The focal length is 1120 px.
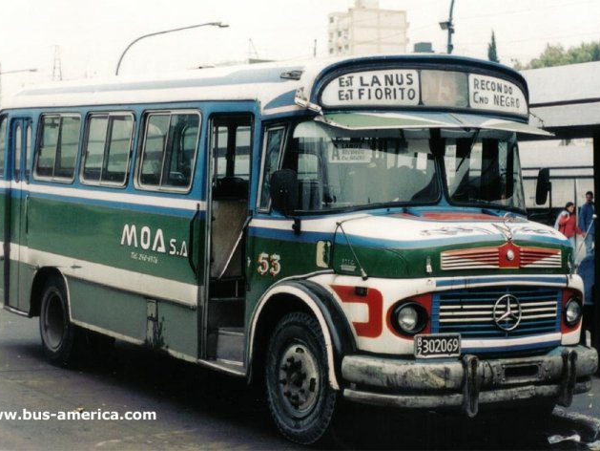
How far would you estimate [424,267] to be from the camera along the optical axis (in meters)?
7.31

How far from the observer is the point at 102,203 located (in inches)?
426

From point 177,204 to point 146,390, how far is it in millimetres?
1918

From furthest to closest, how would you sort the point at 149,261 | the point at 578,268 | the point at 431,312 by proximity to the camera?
the point at 578,268 → the point at 149,261 → the point at 431,312

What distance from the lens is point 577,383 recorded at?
26.4 ft

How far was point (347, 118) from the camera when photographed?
7934 millimetres

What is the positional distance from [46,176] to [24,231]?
776 mm

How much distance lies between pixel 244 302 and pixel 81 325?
2704 mm

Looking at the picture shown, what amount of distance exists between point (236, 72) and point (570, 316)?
3.30 metres

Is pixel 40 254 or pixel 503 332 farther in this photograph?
pixel 40 254

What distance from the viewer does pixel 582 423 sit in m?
8.74

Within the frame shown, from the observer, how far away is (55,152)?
11887mm

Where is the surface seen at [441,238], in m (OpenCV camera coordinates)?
(0.93, 0.09, 7.40)

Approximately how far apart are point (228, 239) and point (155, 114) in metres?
1.47

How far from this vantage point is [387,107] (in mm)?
8165

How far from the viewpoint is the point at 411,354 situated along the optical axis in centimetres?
735

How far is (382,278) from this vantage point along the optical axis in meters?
7.40

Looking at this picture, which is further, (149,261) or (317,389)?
(149,261)

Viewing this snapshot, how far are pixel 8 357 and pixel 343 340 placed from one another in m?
5.78

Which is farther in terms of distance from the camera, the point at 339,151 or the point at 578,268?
the point at 578,268

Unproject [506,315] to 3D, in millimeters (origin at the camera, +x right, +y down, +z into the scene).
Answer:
(1401, 610, 7592)

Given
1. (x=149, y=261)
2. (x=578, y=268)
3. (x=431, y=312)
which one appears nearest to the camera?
(x=431, y=312)

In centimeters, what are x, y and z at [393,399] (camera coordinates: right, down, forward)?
(60, 112, 723)
